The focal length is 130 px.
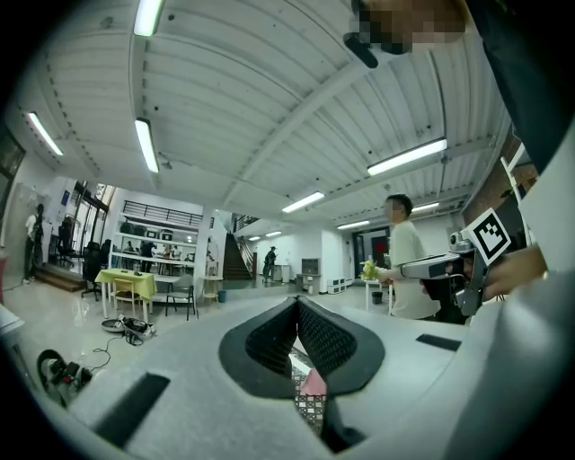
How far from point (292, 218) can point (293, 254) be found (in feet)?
4.935

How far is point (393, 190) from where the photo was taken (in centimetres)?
298.2

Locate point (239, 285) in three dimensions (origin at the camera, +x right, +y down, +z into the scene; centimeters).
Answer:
(-178.9, 184.4, 417.4)

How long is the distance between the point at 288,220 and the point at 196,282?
353.0 centimetres

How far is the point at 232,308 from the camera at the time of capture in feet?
8.840

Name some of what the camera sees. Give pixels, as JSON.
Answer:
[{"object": "pink cloth", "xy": [313, 381]}]

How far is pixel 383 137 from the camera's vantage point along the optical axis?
1.572m

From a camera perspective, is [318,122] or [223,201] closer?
[318,122]

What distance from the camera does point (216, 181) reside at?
275.5cm

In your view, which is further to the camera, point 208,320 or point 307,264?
point 307,264

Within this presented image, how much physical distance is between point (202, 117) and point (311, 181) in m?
2.273

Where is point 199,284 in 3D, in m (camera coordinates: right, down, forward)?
(-2.255, 1.318, 2.789)

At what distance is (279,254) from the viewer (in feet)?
19.829

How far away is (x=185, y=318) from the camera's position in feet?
5.866

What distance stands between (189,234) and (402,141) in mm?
5036

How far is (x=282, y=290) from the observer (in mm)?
4453

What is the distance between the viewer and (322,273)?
4.505 m

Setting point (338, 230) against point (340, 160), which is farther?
point (338, 230)
